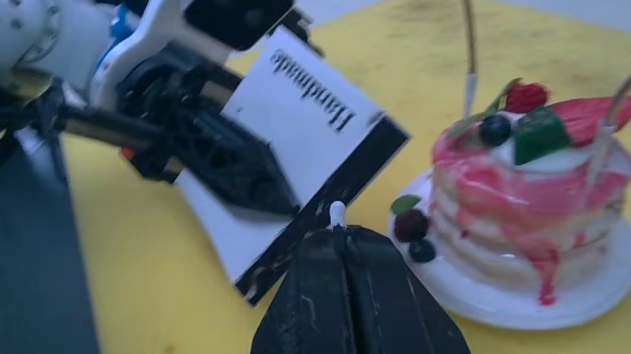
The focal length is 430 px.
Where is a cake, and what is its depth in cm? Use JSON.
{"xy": [506, 228], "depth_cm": 18.3}
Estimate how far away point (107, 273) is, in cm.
27.5
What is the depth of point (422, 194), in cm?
25.6
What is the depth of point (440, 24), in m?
0.472
